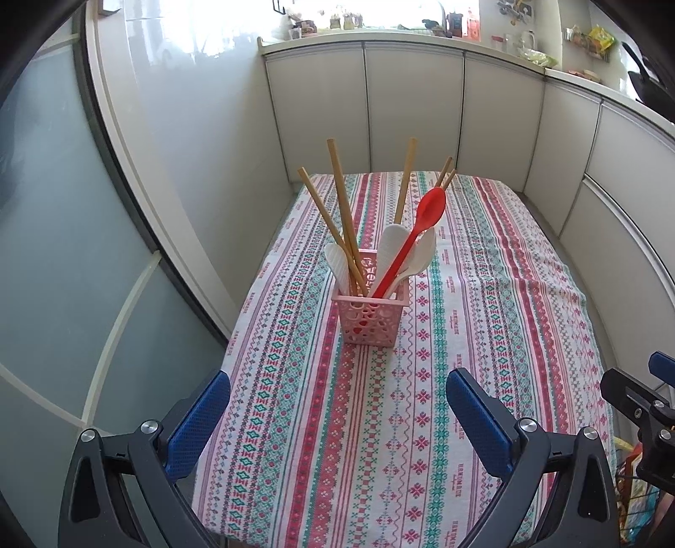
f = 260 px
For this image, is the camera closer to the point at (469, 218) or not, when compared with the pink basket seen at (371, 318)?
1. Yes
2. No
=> 2
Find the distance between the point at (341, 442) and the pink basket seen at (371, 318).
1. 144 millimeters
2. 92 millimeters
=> 1
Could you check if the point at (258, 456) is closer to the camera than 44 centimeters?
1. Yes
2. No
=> 1
